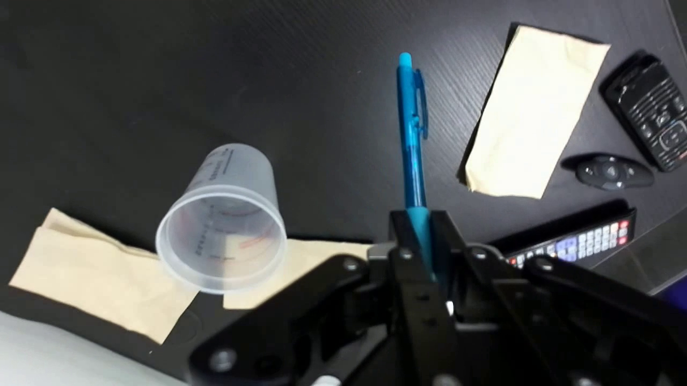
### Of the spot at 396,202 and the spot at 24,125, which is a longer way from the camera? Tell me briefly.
The spot at 396,202, by depth.

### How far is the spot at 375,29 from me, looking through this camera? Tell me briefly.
Around 34.2 centimeters.

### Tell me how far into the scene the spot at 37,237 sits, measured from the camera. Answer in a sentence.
It's 38.6 centimeters away.

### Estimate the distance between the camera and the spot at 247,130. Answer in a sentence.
That's 37.1 centimeters.

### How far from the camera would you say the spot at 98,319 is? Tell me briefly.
Estimated at 46.0 centimeters.

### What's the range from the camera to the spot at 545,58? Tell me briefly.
Looks like 38.1 centimeters.

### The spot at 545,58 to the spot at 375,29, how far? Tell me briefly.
17.2 centimeters

